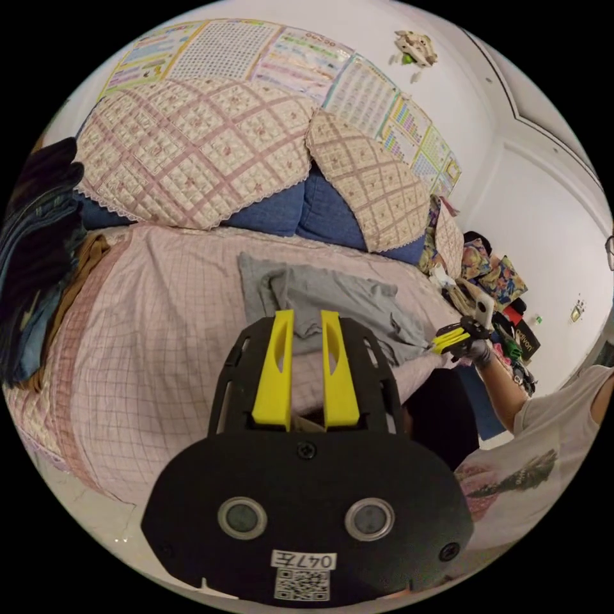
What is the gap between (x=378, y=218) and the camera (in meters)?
1.211

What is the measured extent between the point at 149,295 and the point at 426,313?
141.2 cm

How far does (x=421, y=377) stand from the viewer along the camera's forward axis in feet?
2.173

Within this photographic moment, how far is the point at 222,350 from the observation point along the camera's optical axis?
1.307 ft

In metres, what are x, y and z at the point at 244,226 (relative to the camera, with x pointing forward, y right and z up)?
(0.885, -0.365, 0.476)

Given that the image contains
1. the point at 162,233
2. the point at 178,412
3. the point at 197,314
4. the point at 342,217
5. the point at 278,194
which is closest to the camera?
the point at 178,412

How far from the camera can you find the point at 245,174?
69.8 centimetres

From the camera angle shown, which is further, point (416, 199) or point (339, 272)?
point (416, 199)

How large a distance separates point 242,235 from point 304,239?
43.5 centimetres

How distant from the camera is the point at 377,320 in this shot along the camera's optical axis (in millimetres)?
740

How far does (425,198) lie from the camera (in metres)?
1.367

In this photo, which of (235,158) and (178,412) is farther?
(235,158)

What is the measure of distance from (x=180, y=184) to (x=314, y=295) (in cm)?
81.1

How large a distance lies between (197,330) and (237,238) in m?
0.576

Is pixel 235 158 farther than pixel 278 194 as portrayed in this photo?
No

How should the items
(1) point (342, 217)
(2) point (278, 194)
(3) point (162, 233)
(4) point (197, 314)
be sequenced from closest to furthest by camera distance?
1. (4) point (197, 314)
2. (3) point (162, 233)
3. (2) point (278, 194)
4. (1) point (342, 217)

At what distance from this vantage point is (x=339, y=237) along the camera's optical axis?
1201mm

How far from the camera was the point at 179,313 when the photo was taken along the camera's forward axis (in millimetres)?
400

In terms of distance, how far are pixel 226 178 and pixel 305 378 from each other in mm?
929

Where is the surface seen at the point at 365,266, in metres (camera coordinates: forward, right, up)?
(1.152, 0.369, 0.314)

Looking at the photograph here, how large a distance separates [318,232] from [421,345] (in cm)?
93.1

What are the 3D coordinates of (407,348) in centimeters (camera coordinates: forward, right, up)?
(69.4, 41.2, -15.3)

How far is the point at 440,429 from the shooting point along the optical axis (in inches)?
20.40
